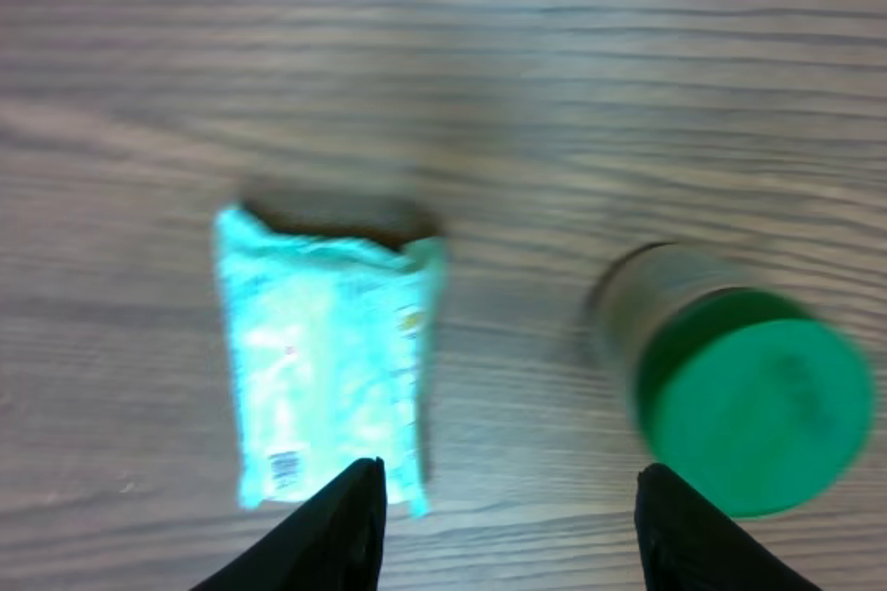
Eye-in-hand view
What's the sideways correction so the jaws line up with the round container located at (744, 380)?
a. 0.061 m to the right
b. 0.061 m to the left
a
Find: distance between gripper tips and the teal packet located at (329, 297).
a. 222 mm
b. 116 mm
b
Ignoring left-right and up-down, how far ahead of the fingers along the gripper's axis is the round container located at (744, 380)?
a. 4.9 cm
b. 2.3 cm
a
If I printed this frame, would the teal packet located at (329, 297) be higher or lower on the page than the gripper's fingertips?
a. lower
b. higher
b
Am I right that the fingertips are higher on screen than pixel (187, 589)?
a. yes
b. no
a
